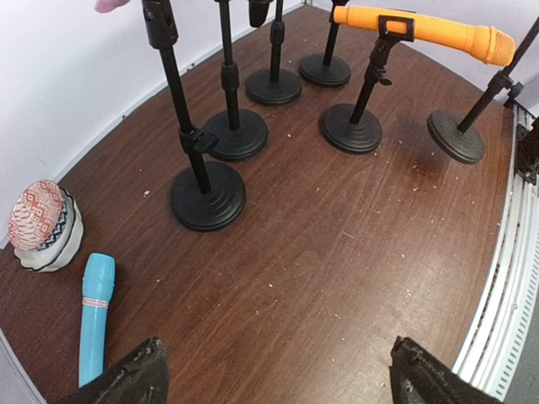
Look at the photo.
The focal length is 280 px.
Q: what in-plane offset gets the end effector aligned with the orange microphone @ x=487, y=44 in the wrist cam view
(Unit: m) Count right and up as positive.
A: 0.236, 0.168
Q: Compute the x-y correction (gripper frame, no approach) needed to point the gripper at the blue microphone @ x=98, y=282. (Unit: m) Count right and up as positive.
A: -0.235, -0.126
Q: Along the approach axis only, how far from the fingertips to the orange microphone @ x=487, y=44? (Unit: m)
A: 0.221
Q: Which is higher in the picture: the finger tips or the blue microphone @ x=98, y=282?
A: the blue microphone @ x=98, y=282
